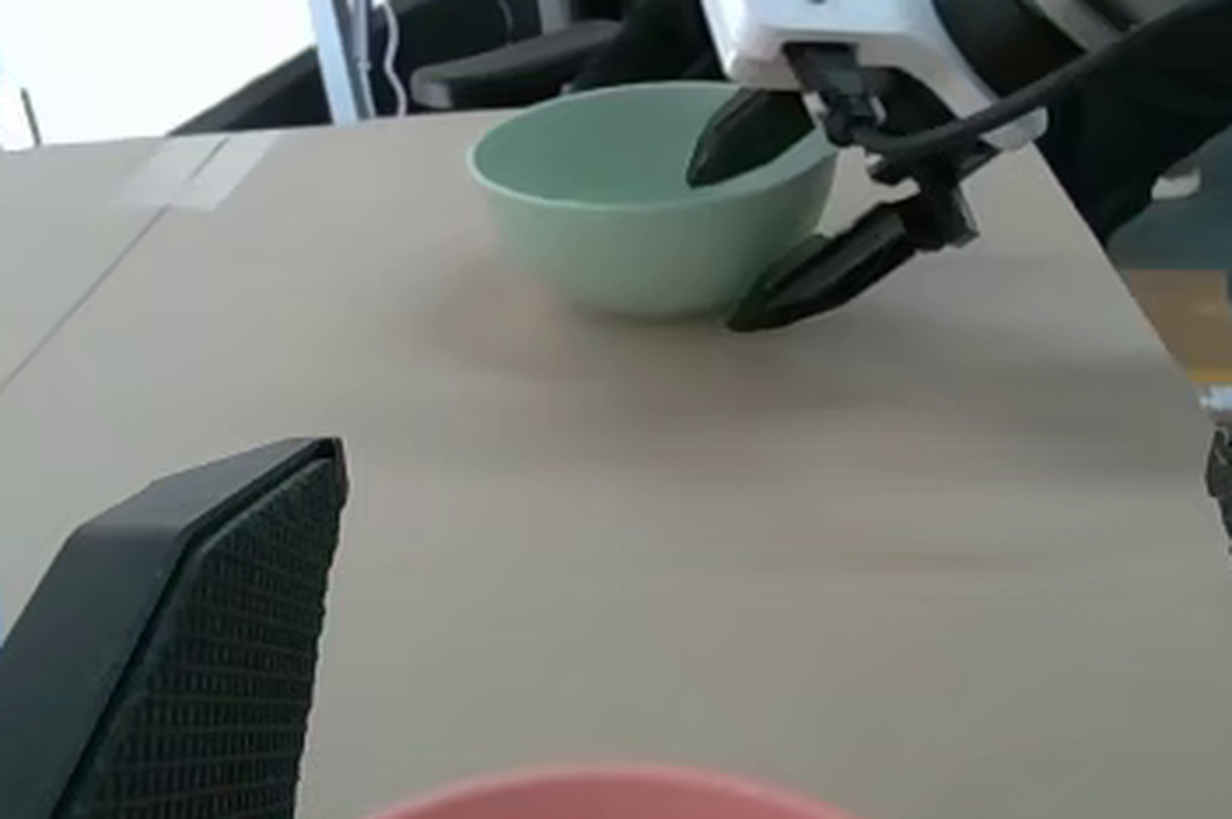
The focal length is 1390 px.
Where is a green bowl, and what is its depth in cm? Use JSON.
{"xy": [551, 159], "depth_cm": 54.3}
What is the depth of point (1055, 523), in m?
0.360
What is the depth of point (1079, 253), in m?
0.496
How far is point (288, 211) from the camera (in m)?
0.605
